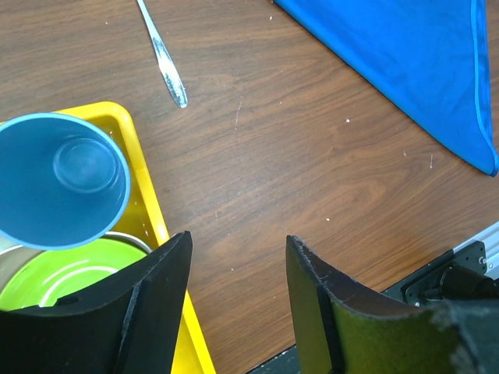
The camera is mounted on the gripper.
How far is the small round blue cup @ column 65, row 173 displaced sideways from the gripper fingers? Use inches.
7.1in left

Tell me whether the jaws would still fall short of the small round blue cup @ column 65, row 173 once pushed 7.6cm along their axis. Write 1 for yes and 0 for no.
1

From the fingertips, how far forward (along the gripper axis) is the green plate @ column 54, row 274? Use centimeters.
3.9cm

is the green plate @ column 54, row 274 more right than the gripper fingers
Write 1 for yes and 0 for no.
0

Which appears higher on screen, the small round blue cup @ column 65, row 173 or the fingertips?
the small round blue cup @ column 65, row 173

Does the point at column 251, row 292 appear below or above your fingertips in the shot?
below

